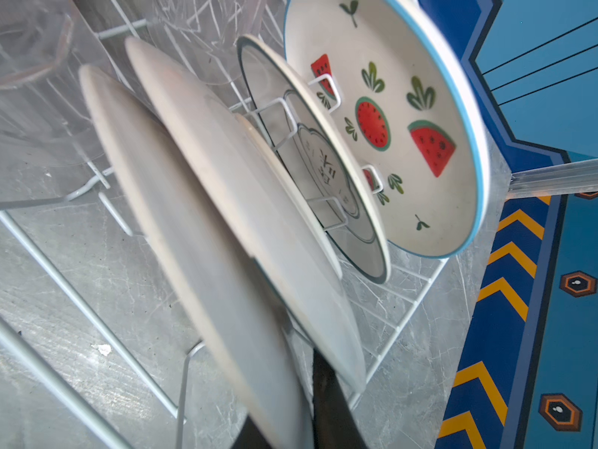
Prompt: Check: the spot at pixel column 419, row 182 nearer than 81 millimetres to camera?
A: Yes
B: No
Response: B

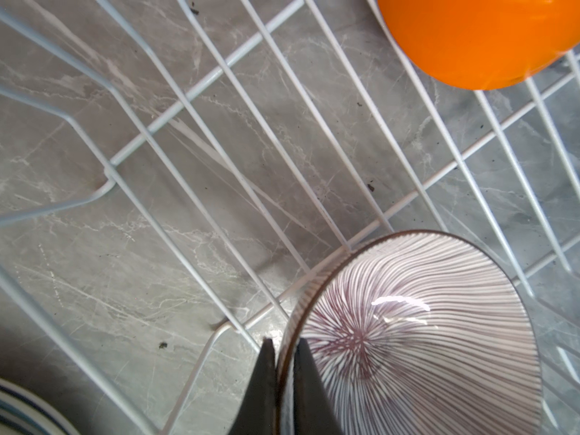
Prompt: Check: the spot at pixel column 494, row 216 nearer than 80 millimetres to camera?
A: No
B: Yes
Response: A

